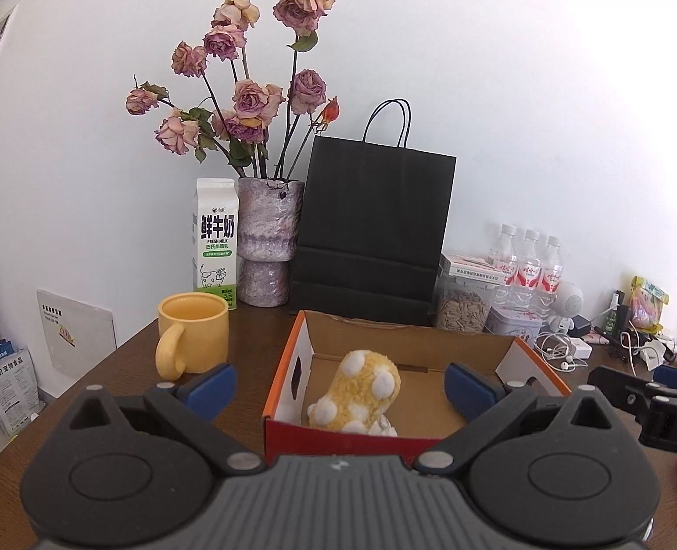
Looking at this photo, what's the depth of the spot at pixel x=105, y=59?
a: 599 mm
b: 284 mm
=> a
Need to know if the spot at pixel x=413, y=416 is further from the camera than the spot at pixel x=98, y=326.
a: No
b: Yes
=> a
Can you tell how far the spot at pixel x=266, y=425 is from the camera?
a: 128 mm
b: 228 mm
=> b
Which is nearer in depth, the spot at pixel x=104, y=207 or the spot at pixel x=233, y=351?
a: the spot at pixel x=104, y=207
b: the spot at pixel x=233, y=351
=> b
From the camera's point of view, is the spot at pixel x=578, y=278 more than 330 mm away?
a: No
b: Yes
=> b
